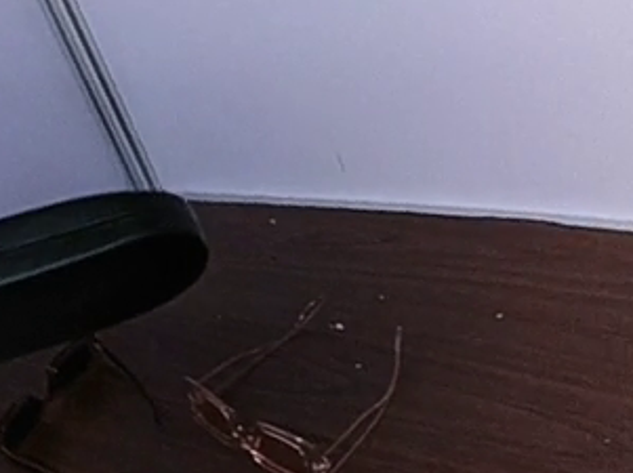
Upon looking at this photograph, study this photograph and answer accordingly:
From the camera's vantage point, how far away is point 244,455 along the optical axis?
518 millimetres

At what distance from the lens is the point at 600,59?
57.3 cm

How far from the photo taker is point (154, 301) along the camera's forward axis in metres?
0.250

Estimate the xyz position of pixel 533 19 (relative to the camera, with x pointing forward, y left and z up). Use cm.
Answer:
(58.4, -18.9, 18.8)

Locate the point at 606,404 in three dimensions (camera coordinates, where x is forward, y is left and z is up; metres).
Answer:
(0.466, -0.206, -0.113)

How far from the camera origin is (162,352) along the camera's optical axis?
0.653 meters

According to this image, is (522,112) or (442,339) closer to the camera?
(442,339)

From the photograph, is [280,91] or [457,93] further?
[280,91]

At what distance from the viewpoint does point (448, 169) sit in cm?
71.9

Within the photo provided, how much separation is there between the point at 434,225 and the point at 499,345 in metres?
0.187

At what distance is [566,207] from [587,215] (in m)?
0.024

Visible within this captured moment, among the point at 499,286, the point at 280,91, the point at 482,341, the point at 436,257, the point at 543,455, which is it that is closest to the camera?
the point at 543,455

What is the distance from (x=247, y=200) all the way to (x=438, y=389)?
1.343ft

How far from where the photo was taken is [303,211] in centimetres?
79.9

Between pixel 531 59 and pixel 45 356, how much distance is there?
1.833 feet

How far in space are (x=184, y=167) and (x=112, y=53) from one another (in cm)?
17.5

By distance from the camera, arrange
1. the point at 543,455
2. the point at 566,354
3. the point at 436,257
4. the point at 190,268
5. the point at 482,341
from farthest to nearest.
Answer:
the point at 436,257 → the point at 482,341 → the point at 566,354 → the point at 543,455 → the point at 190,268

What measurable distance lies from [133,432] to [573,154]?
46.6 centimetres

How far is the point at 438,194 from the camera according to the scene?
0.743 meters

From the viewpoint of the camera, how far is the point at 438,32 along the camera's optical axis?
63.7cm

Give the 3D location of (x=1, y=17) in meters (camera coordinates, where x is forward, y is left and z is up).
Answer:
(0.770, 0.368, 0.270)

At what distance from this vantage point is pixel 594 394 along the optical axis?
18.76 inches

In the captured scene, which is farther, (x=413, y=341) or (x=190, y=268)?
(x=413, y=341)
